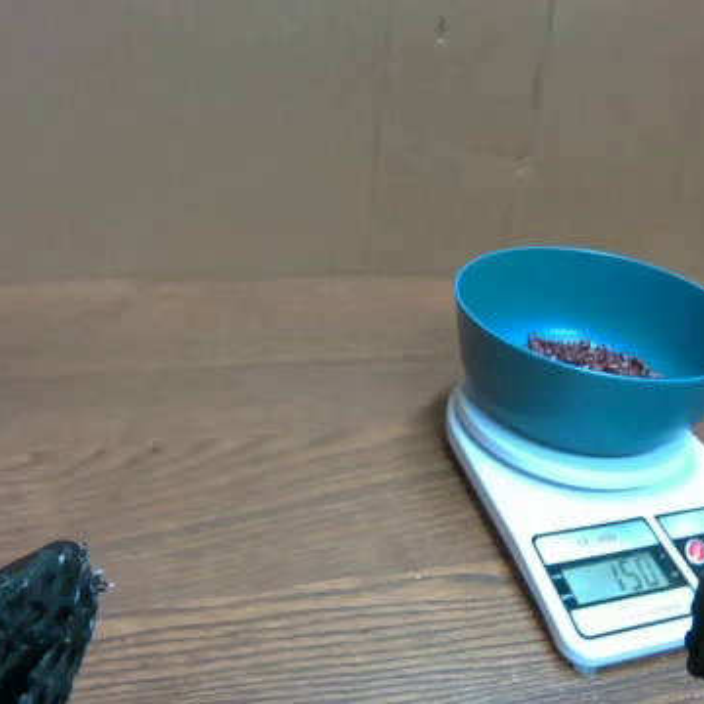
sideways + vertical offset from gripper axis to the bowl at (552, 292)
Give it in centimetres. right by 10.2 cm; down by 8.4 cm
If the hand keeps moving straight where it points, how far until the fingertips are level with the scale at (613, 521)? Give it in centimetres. roughly 18.6 cm
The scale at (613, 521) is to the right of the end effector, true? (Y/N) Y
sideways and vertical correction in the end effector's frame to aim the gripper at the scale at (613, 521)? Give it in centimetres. right by 10.8 cm; down by 15.0 cm
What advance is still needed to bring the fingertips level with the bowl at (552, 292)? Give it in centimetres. roughly 34.6 cm
